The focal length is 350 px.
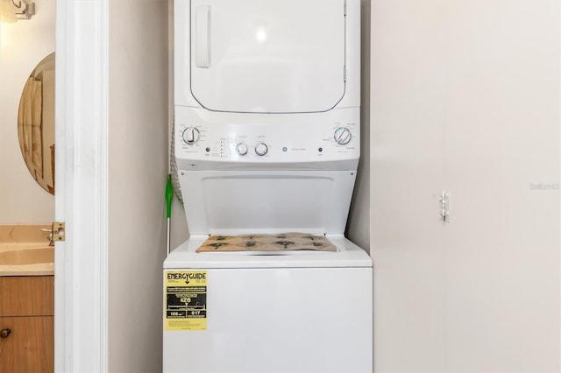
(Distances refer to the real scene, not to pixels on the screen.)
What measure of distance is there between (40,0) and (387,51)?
6.36 ft

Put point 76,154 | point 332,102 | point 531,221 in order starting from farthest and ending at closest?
point 332,102, point 76,154, point 531,221

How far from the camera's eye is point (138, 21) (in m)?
1.42

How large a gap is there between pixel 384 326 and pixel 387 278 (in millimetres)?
163

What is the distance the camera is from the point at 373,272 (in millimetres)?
1240

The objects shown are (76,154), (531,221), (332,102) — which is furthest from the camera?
(332,102)

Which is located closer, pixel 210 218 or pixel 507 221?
pixel 507 221

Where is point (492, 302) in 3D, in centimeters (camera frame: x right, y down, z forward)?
(37, 20, 61)

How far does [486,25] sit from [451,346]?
0.64 metres

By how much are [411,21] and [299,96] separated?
0.58m

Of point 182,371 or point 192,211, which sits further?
point 192,211

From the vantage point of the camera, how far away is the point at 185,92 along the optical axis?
1.42 meters

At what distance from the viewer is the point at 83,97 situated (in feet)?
3.49

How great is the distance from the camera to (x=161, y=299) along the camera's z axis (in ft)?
5.80

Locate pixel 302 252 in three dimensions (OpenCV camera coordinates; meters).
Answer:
(0.09, 0.25, 1.33)

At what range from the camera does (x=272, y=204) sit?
1.62m

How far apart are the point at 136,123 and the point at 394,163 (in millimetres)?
1005

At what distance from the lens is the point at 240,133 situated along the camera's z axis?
4.73ft

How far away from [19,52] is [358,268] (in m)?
2.10

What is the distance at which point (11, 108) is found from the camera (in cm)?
193

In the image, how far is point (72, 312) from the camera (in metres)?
1.07

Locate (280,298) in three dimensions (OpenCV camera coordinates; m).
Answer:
(0.00, 0.39, 1.22)

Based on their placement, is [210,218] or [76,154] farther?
[210,218]
